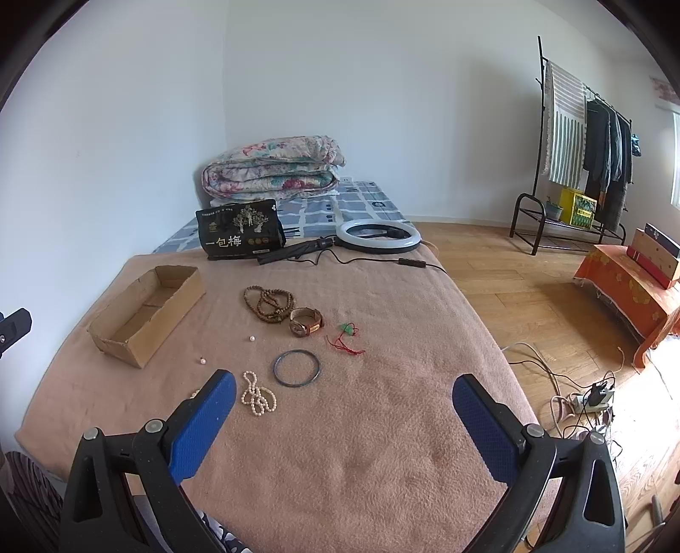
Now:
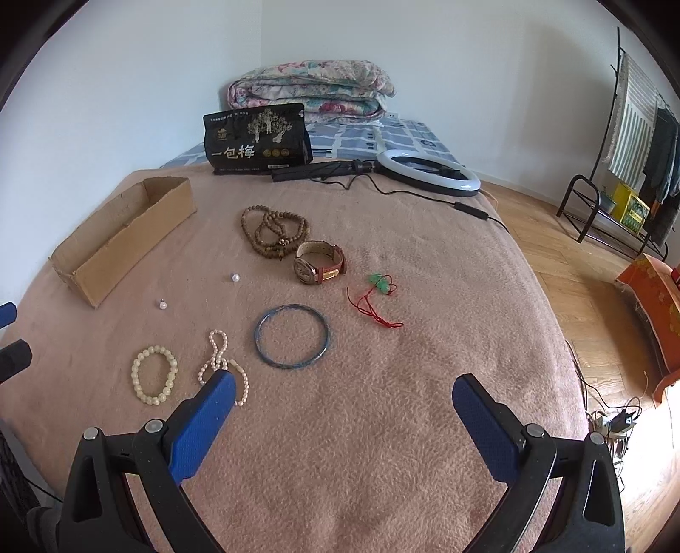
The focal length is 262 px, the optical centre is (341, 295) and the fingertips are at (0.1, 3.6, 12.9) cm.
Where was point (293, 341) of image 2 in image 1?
[298, 371]
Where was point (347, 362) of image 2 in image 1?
[333, 378]
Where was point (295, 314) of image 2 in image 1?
[296, 355]
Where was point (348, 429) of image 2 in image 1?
[340, 413]
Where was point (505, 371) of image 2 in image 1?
[439, 368]
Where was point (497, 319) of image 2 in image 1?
[431, 338]
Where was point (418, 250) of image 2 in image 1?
[372, 303]
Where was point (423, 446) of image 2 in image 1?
[388, 417]
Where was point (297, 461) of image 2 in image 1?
[313, 435]
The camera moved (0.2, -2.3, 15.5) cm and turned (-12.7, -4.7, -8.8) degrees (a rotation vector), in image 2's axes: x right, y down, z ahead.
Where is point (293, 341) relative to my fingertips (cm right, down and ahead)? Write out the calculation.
In image 1: (298, 371)
Lens distortion: too large to triangulate
Depth by eye ≈ 23.4 cm
Right of the camera ≈ -4.5 cm
Down from the camera ≈ 4.2 cm
From the fingertips = (right, down, depth) − fingertips = (-4.5, 4.2, 23.4) − (0.1, 3.6, 12.9) = (-4.6, 0.6, 10.5) cm
If I closed now, would that point be between the fingertips? no
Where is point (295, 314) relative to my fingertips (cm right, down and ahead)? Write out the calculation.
In image 1: (296, 355)
Lens distortion: too large to triangulate
Depth by eye ≈ 25.5 cm
Right of the camera = (x − centre x) × depth ÷ focal length = (295 − 341) × 25.5 ÷ 262 = -4.5 cm
Down from the camera = (y − centre y) × depth ÷ focal length = (314 − 295) × 25.5 ÷ 262 = 1.8 cm
From the fingertips = (right, down, depth) − fingertips = (-4.5, 1.8, 25.5) − (0.1, 3.6, 12.9) = (-4.6, -1.8, 12.6) cm
If I closed now, would that point be between the fingertips? no
